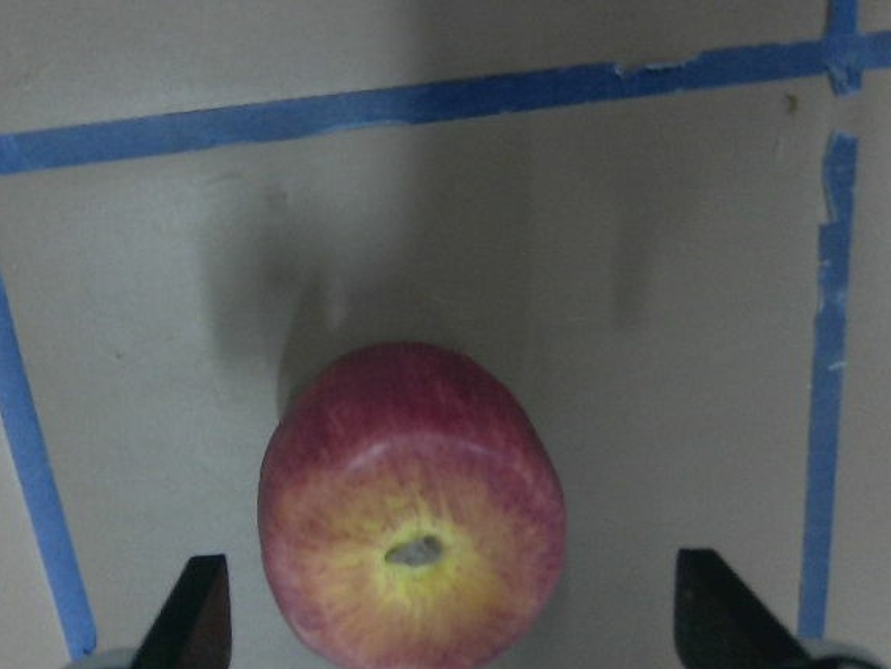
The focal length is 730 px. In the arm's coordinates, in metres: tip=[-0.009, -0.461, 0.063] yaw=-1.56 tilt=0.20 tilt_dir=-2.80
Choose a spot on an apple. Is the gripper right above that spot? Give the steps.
Apple: at (412, 507)
Spot straight below the gripper: (447, 567)
Gap right in the image: about -0.008 m
Gap up in the image: about 0.015 m
Image right, in the arm's axes = (cos(yaw), sin(yaw)) = (cos(-1.56), sin(-1.56)) = (0.011, -1.000)
Image up, in the arm's axes = (-sin(yaw), cos(yaw)) = (1.000, 0.011)
Move = gap right * image right + gap up * image up = -0.008 * (0.011, -1.000) + 0.015 * (1.000, 0.011) = (0.015, 0.008) m
Goal = tip + move = (-0.009, -0.461) + (0.015, 0.008) = (0.006, -0.453) m
Distance to move = sqrt(0.015^2 + 0.008^2) = 0.017 m
Lined up (within 0.02 m)? 0.017 < 0.02, so yes
